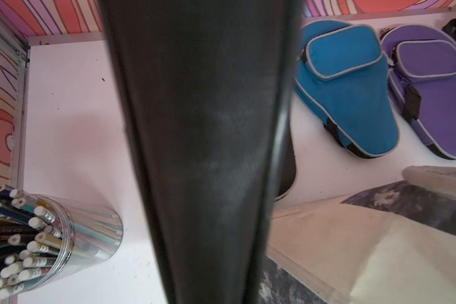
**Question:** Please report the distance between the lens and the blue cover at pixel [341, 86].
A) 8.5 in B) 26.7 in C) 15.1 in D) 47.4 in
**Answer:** C

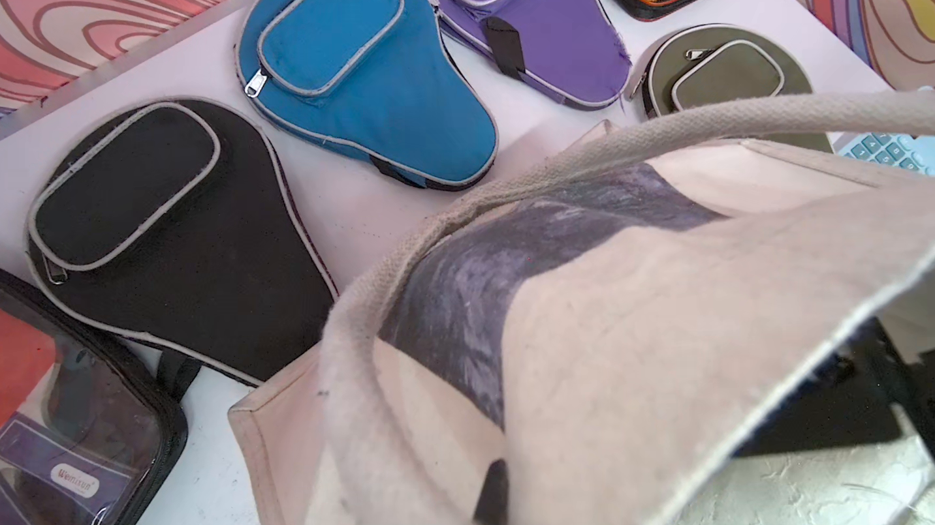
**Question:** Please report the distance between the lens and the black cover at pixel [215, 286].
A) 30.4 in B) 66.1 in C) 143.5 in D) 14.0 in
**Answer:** D

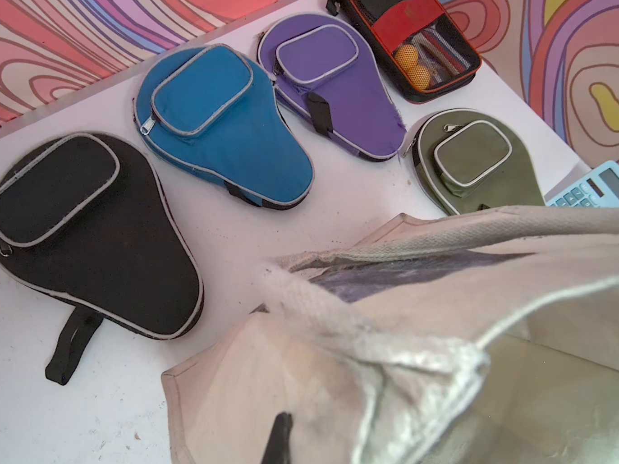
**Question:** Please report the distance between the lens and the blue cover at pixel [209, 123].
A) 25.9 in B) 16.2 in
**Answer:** B

